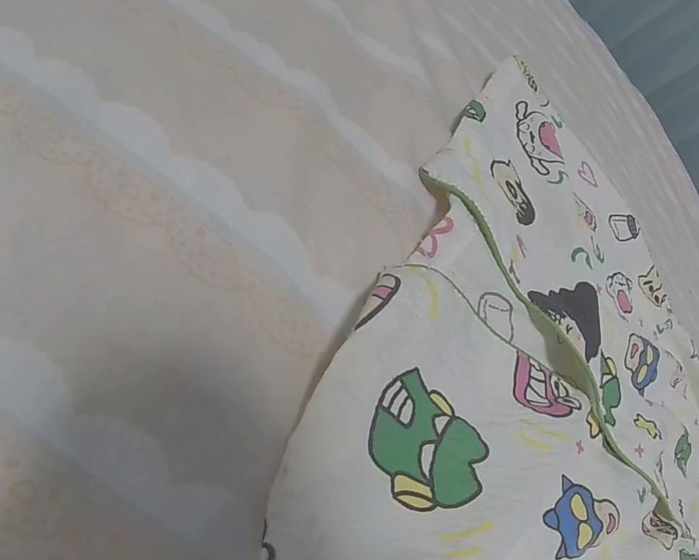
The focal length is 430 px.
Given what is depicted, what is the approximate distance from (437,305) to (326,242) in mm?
45

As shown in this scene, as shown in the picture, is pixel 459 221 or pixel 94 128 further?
pixel 459 221

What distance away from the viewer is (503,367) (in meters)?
0.17

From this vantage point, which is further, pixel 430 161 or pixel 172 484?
pixel 430 161

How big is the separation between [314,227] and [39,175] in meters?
0.09

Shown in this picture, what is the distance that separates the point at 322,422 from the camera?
11.1cm

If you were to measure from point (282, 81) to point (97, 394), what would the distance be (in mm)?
142

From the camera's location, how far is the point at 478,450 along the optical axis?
142 mm

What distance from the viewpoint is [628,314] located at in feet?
0.97

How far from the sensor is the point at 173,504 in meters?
0.08

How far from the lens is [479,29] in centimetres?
37.4

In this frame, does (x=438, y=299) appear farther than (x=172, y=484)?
Yes

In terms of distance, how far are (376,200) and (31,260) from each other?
4.75 inches

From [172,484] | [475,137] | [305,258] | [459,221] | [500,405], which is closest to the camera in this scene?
[172,484]

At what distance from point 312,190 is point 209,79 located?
56 millimetres

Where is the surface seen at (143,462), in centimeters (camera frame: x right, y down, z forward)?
(-4.7, 4.0, 8.4)

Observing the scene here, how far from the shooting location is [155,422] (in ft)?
0.30

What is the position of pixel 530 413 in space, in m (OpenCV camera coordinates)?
(0.077, 0.051, 0.170)

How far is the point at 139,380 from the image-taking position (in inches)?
3.64

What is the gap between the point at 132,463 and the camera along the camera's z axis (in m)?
0.08

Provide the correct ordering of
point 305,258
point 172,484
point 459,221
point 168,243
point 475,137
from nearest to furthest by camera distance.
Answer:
point 172,484 → point 168,243 → point 305,258 → point 459,221 → point 475,137

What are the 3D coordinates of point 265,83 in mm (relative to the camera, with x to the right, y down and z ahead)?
(-30, -78, 168)

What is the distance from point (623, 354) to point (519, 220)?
12.1cm
